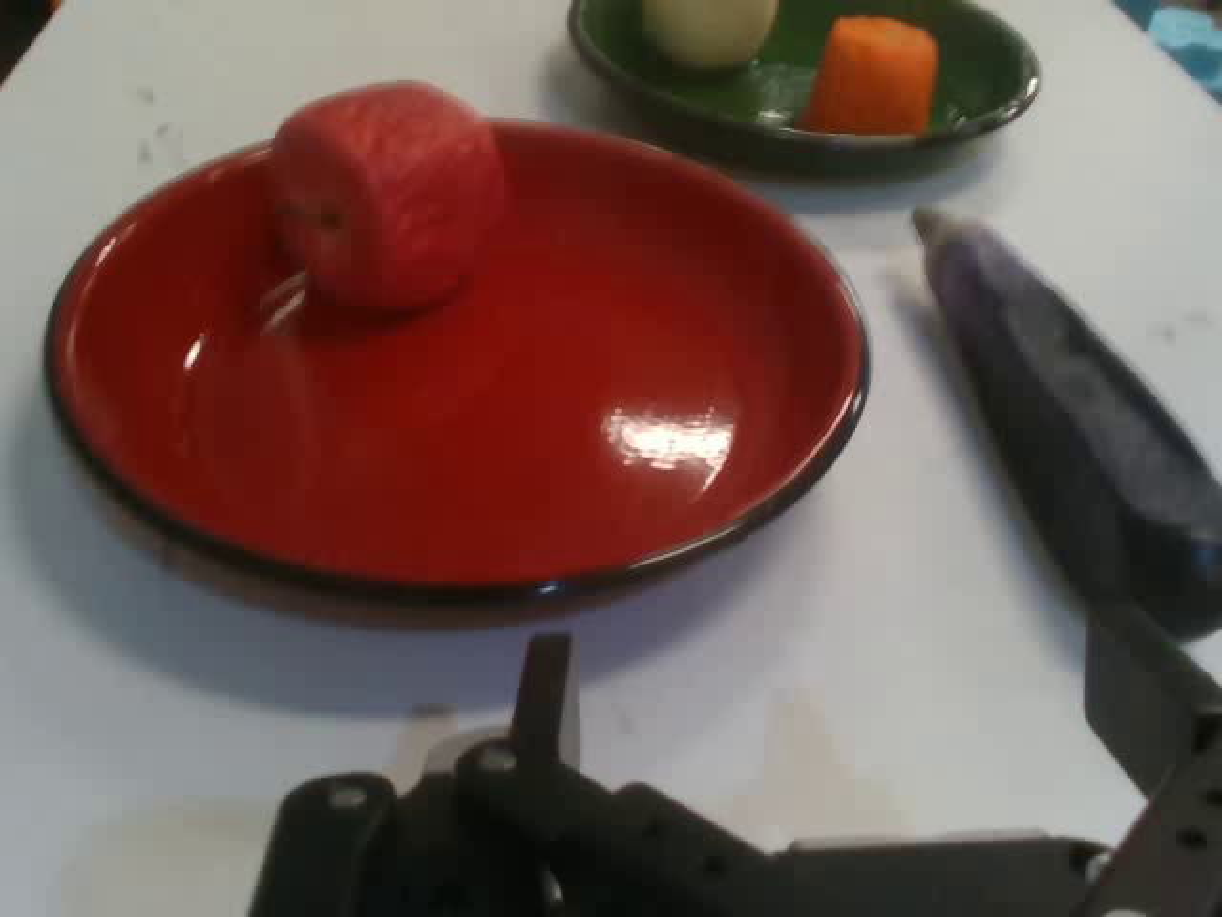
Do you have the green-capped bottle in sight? no
